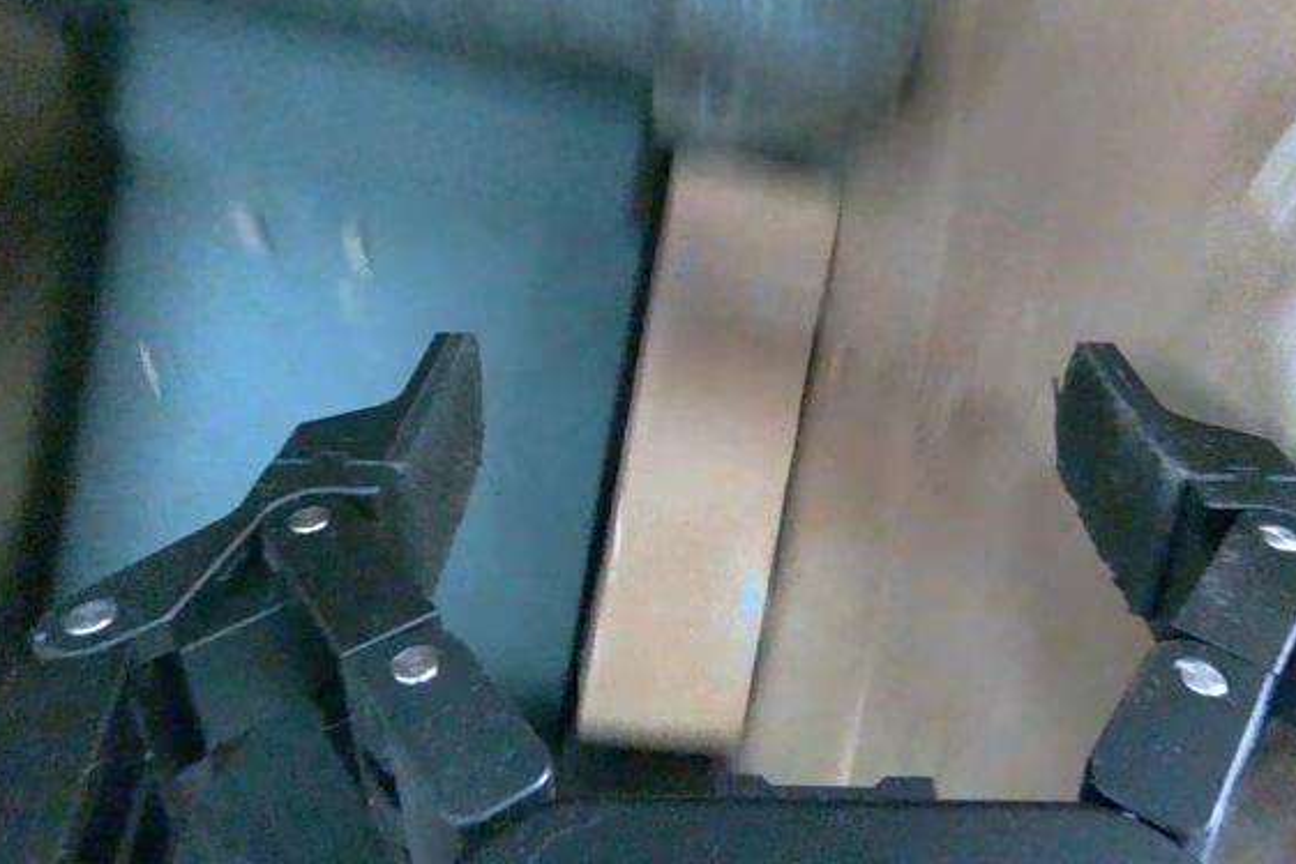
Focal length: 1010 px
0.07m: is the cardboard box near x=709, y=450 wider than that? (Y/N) N.
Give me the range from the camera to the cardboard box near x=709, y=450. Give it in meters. 0.313m.
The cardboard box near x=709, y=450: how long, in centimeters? 18.8cm.
